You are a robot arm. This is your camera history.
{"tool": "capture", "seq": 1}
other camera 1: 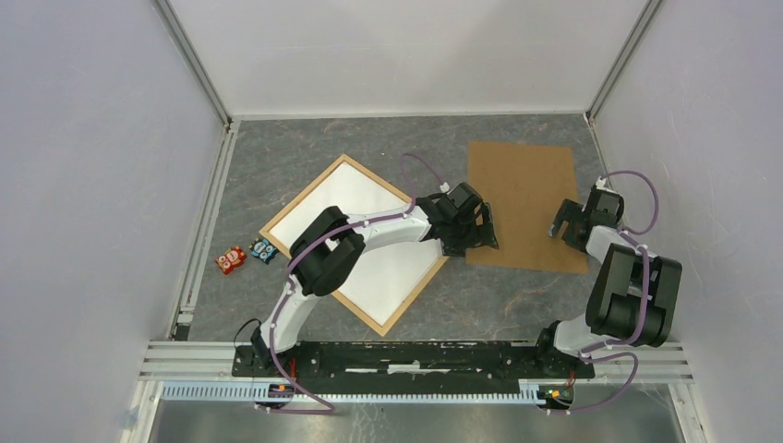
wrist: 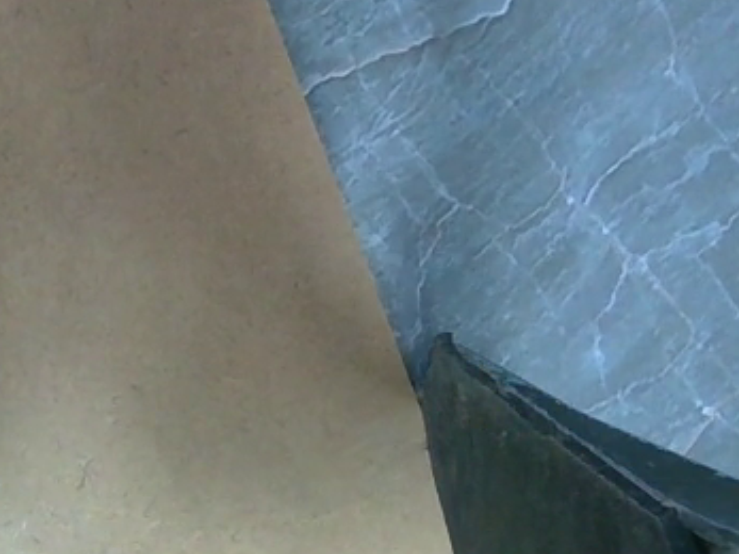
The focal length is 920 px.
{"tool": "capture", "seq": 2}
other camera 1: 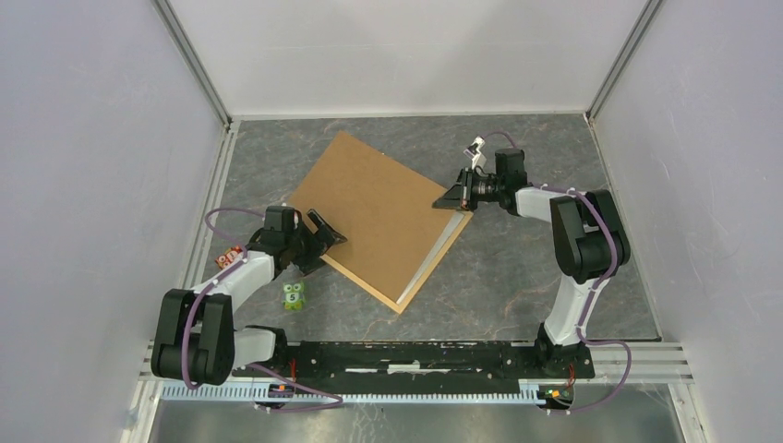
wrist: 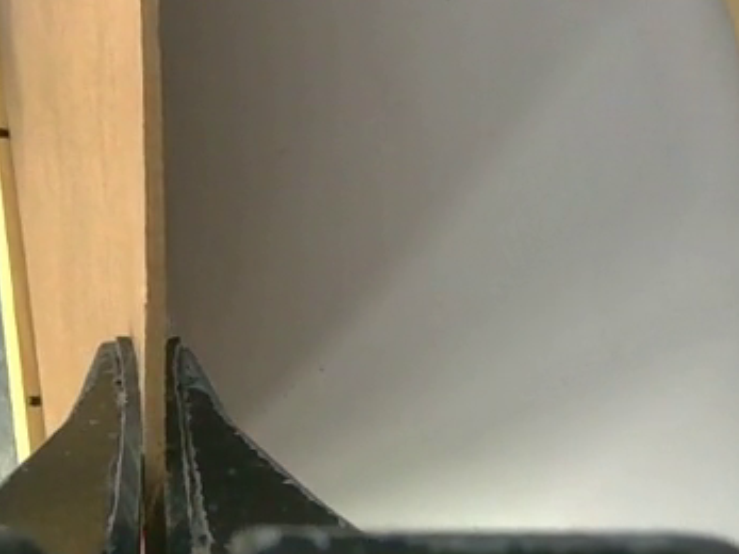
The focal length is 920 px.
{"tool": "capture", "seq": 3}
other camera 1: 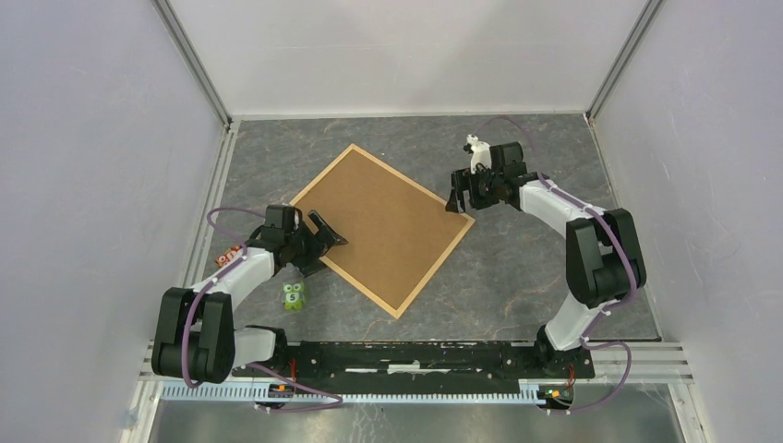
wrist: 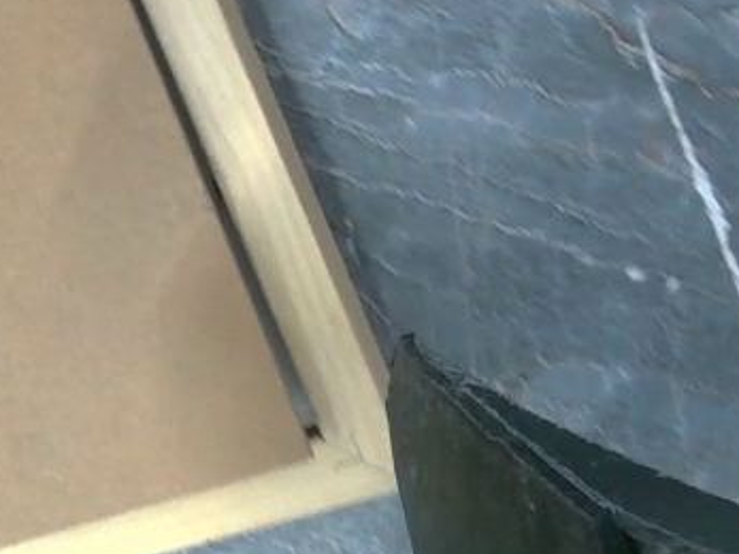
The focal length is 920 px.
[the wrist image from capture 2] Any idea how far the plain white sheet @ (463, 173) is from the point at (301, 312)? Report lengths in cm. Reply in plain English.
I'd say 6.7 centimeters.
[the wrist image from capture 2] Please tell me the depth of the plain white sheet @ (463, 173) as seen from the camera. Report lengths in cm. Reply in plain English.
Looks like 21.2 centimeters.
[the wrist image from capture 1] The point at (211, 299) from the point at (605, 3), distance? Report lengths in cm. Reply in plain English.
roughly 7.6 centimeters
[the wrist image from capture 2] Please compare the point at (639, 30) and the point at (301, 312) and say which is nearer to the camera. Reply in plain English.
It looks like the point at (639, 30) is nearer.
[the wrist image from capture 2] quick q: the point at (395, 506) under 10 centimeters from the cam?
No.
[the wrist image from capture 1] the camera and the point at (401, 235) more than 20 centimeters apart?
No.
